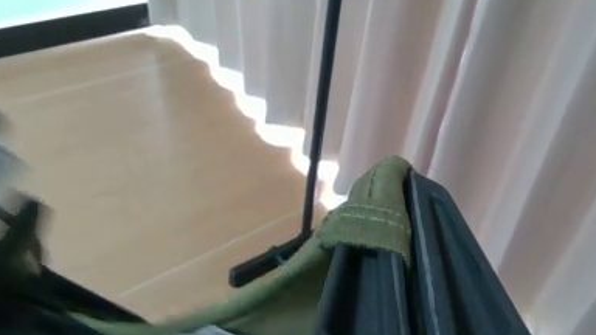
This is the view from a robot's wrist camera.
Query: is the point at <155, 33> nearer to camera compared to the point at <65, 199>
A. Yes
B. No
Result: B. No
Query: How far does the point at <194, 48> lie from the point of view of this shot?
A. 181 cm
B. 365 cm
Result: A. 181 cm
Query: I wonder if the point at <295, 73> is further away from the camera than the point at <584, 100>.
A. No
B. Yes
Result: B. Yes
Query: distance from camera to the point at <567, 210>?
A. 76 cm
B. 107 cm
Result: A. 76 cm
Query: Distance of the point at <545, 203> from the lens?
A. 283 cm
B. 149 cm
C. 79 cm
D. 41 cm
Result: C. 79 cm
Query: need distance the point at <545, 203> to the point at <65, 199>
A. 111 cm
B. 76 cm
Result: A. 111 cm
